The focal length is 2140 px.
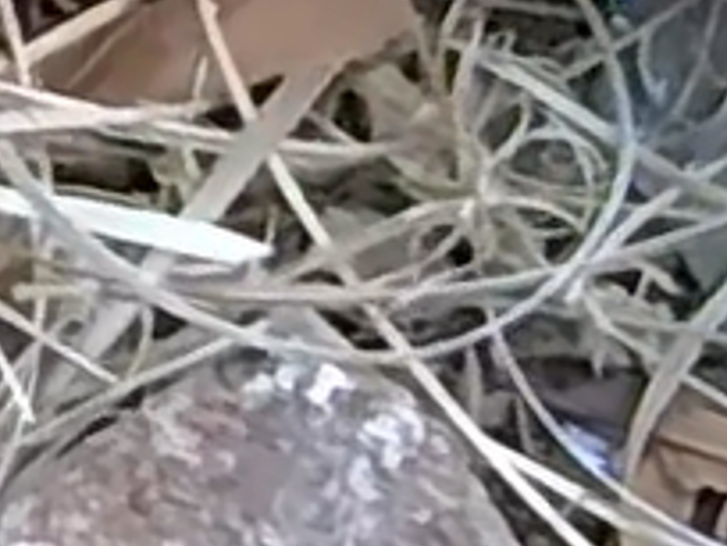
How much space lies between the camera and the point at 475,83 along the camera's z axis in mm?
411

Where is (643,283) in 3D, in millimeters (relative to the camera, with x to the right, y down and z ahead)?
(55, 2, 428)

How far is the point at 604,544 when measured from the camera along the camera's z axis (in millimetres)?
415

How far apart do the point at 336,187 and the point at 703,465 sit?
8.8 centimetres

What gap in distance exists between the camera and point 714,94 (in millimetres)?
423

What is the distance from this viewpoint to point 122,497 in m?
0.355

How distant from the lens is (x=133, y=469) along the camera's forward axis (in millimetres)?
356

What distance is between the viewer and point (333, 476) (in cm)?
35.8

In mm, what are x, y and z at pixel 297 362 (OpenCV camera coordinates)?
(-11, 15, 360)

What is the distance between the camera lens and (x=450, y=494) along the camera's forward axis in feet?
1.188

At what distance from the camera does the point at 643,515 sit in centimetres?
41.5

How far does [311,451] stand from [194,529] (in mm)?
24

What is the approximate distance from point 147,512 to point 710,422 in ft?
0.395

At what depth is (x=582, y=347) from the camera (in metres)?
0.423

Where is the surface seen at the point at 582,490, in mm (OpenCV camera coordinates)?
(42, 42, 416)
